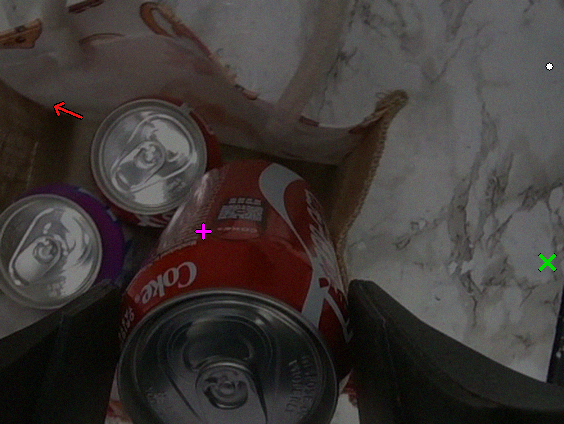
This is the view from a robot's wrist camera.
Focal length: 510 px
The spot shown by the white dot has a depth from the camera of 37.2 cm.
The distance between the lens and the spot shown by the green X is 36.9 cm.
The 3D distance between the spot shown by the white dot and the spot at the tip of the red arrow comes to 33.8 cm.
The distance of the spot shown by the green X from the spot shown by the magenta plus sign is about 32.1 cm.
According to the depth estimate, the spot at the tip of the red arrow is 29.4 cm from the camera.
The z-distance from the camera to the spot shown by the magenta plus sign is 13.0 cm.
